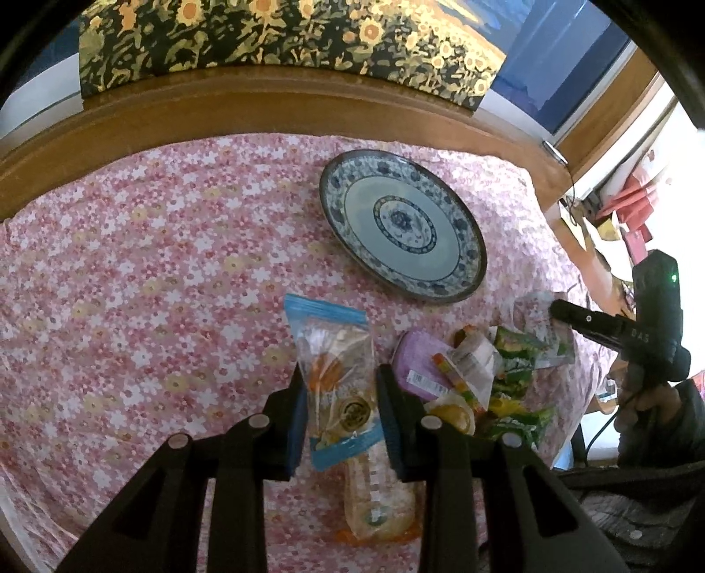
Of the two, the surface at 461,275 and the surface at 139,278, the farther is the surface at 461,275.
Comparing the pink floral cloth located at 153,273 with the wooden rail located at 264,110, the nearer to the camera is the pink floral cloth.
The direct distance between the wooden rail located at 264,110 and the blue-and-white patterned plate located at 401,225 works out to 16.3 centimetres.
